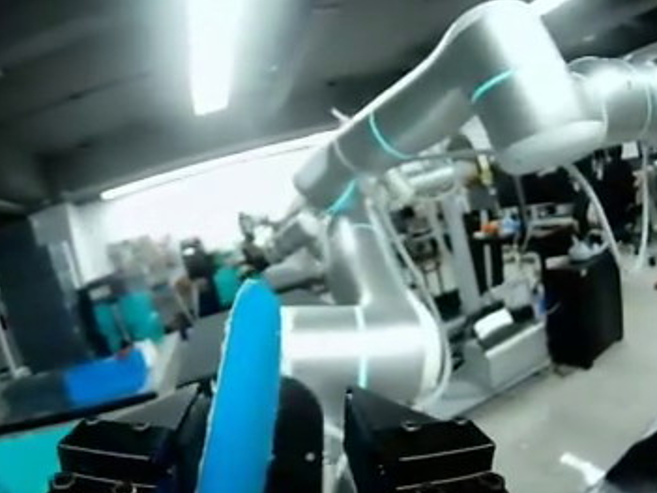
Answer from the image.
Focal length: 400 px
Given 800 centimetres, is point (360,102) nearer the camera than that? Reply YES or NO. YES.
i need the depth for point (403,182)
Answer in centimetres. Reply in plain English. The z-distance from the camera to point (403,182) is 139.7 centimetres.
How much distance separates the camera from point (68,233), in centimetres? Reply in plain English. The camera is separated from point (68,233) by 481.6 centimetres.
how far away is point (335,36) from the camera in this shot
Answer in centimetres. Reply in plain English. Point (335,36) appears at a camera distance of 394.3 centimetres.
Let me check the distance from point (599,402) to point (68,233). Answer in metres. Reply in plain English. The actual distance between point (599,402) and point (68,233) is close to 6.132 metres.
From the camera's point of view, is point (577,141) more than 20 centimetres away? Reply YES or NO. YES.
